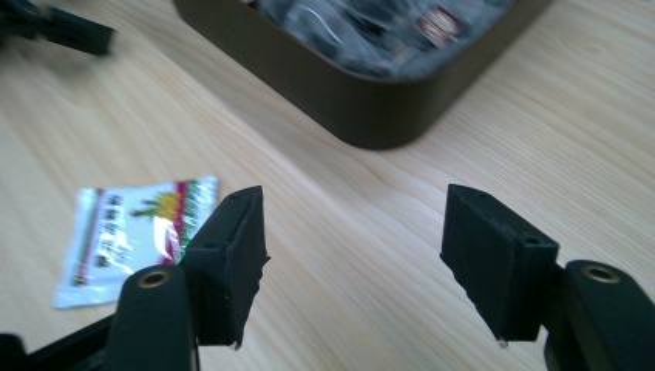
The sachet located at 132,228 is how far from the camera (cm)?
It's roughly 19.7 cm from the lens.
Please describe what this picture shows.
The picture shows two black gripper fingers above a light wood-grain surface, with a small printed packet on the left and a dark, rounded container holding clear plastic-wrapped items at the top.
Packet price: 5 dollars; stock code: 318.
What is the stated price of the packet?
The stated price of the packet is 5 dollars.
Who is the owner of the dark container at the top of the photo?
The photo cannot show that.
